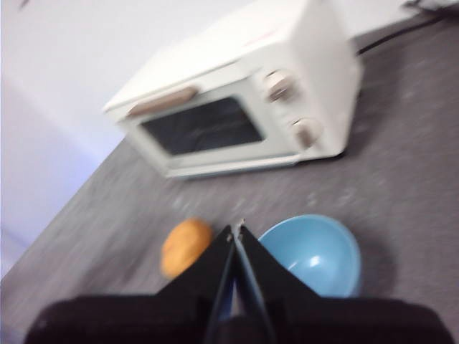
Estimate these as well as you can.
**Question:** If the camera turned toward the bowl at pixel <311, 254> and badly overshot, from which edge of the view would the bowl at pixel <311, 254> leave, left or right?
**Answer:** left

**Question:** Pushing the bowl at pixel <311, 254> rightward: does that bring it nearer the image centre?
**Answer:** no

